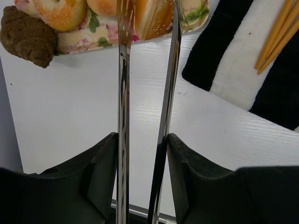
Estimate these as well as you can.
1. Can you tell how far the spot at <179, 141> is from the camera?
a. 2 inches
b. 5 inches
b.
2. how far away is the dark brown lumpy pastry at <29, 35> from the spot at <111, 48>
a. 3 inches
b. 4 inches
b.
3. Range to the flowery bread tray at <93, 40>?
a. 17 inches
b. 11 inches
b.
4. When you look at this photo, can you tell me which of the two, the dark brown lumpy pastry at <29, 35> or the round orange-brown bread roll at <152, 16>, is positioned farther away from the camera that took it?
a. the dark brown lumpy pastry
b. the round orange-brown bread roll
a.
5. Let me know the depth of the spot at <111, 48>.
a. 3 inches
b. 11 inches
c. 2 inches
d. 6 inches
b.
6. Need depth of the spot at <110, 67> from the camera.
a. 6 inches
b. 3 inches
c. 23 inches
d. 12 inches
d.
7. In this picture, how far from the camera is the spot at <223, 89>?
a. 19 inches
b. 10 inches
b.
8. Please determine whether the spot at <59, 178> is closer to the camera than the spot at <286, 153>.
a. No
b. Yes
b.
